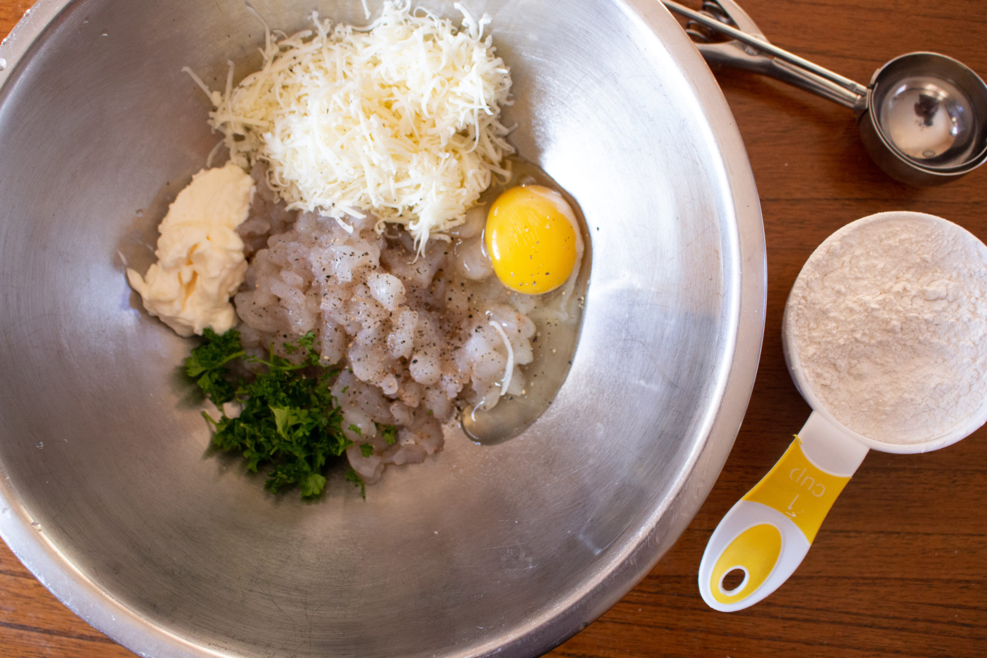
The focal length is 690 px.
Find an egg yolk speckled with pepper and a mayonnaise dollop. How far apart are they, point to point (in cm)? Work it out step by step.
Egg yolk speckled with pepper: at (532, 239), depth ≈ 24.9 cm
Mayonnaise dollop: at (199, 253), depth ≈ 23.7 cm
Difference across the image ≈ 11.6 cm
Depth difference = 24.9 − 23.7 = 1.2 cm
Total distance = √(difference across the image² + depth difference²) = √(11.6² + 1.2²) = 11.7 cm
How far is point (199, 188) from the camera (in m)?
0.244
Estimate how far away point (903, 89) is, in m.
0.250
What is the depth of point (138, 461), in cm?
22.5
